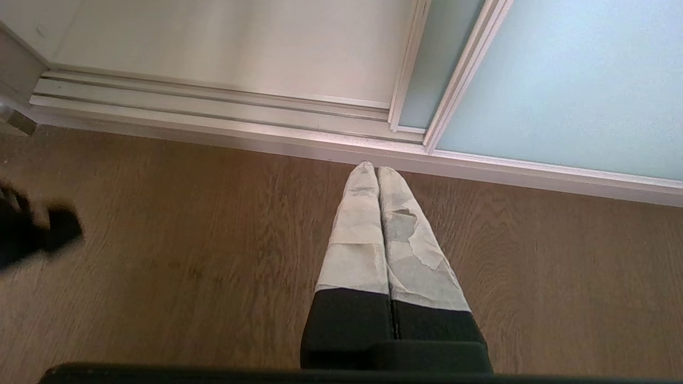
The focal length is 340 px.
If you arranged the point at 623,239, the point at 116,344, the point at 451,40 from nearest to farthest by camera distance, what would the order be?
the point at 451,40 → the point at 116,344 → the point at 623,239

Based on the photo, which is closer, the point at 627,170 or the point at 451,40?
the point at 451,40

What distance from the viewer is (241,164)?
72.6 centimetres

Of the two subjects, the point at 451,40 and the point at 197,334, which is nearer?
the point at 451,40

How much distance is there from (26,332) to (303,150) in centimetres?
60.6

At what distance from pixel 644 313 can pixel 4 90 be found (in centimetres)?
130.7

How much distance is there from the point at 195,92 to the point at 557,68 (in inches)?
24.94

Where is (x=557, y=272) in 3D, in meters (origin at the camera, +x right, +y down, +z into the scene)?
(0.422, 0.157, 0.669)

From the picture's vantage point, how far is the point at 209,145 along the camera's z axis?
0.74 metres

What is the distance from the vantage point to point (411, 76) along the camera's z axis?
514 mm

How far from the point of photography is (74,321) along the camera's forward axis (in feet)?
2.03

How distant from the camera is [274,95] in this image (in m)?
0.70

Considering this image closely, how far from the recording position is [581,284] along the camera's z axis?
26.22 inches

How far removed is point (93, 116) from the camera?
2.275 ft

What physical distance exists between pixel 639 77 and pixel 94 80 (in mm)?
923

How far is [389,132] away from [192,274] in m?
0.47

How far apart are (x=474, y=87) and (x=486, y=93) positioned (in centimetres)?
2.1

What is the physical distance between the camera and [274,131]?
0.67 meters

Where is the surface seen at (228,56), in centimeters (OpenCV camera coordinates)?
(-24.5, -28.8, 72.1)

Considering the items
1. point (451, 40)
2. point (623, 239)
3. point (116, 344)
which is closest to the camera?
point (451, 40)

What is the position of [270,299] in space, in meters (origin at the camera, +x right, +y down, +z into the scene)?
(-0.138, 0.200, 0.641)

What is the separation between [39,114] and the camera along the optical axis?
2.350 feet

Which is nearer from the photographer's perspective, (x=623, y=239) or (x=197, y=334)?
(x=197, y=334)
